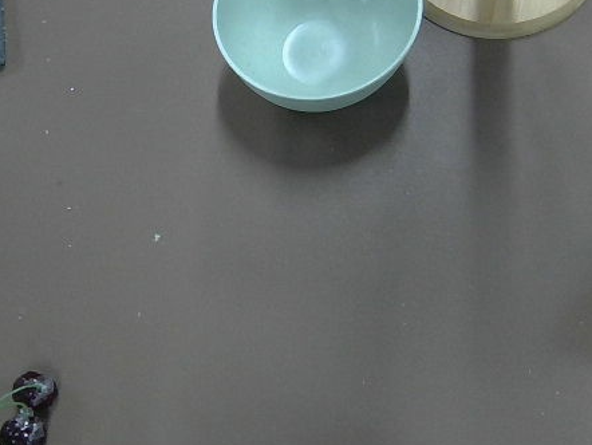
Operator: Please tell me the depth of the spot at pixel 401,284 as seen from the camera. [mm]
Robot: Looks like 396 millimeters.
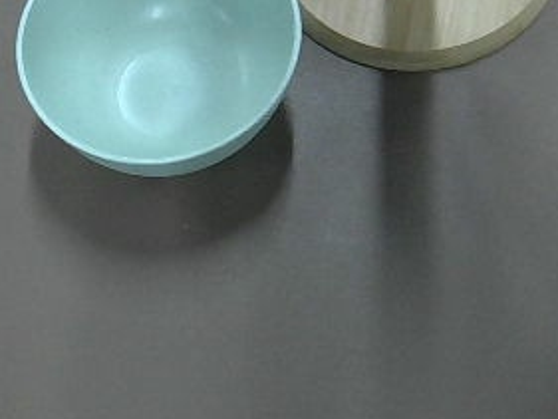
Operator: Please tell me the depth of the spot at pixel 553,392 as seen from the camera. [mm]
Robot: Looks like 421 millimeters.
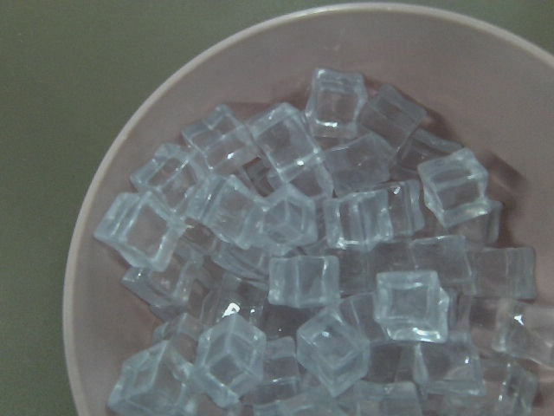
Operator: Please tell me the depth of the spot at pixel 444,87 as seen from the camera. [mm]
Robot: Looks like 170 millimeters.
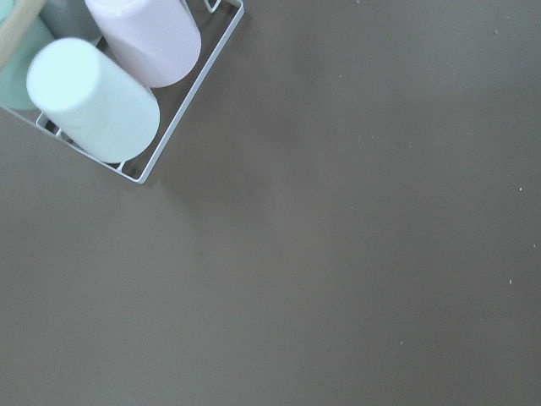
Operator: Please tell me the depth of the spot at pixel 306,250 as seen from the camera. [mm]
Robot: Looks like 422 millimeters.
